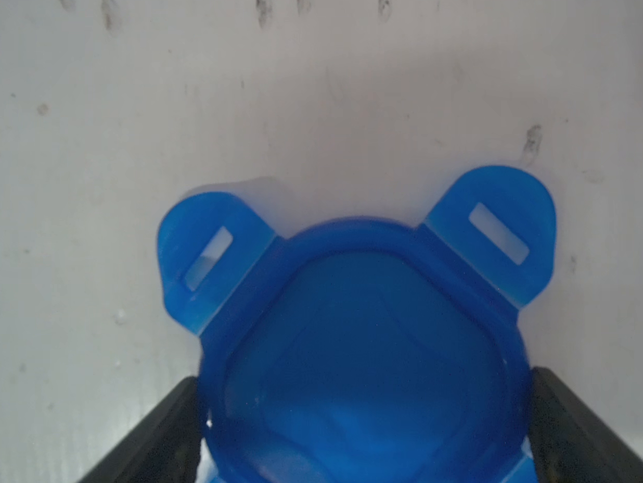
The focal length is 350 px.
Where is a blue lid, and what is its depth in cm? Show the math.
Pixel: (364, 367)
Endpoints: (189, 329), (516, 329)
Size in pixels = 516 - 189 = 327 px
Real size ≈ 8.3 cm
Depth = focal length · real size / size in pixels = 350 · 8.3 / 327 = 8.9 cm
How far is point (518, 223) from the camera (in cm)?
9.0
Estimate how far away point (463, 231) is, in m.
0.090
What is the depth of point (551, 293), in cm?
9.2
